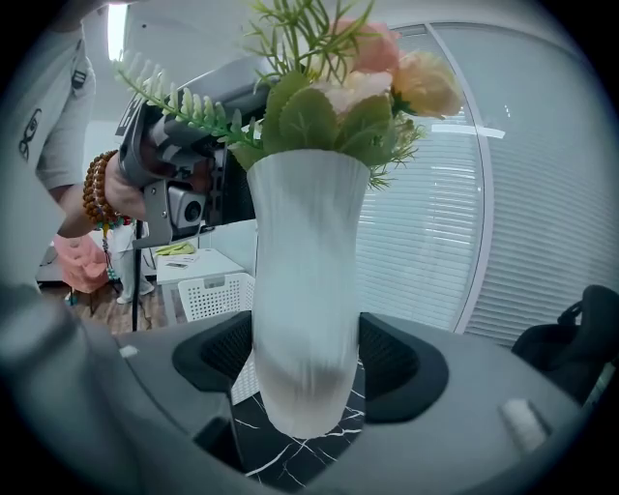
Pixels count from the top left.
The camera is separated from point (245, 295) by 63 cm.
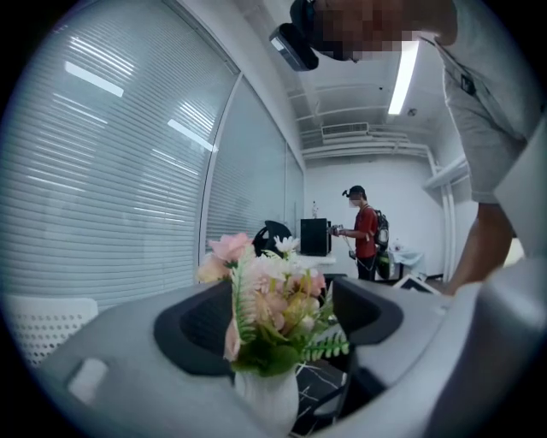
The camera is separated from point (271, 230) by 72 cm.
